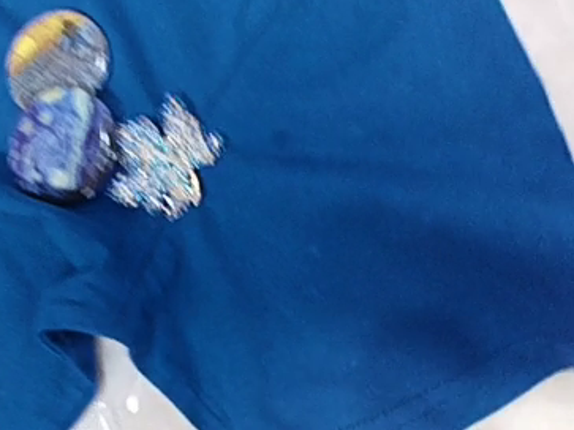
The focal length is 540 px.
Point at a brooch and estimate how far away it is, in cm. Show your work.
Position in the image: (165, 160)
Opposite edges: (147, 210), (178, 103)
Size in the image = sqrt((178 - 147)^2 + (210 - 103)^2) = 111 px
Actual size ≈ 4.0 cm
Depth = focal length * actual size / size in the image = 540 * 4.0 / 111 = 19.5 cm
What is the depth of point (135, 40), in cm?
18.9
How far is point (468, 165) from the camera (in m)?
0.17
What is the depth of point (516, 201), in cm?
16.4
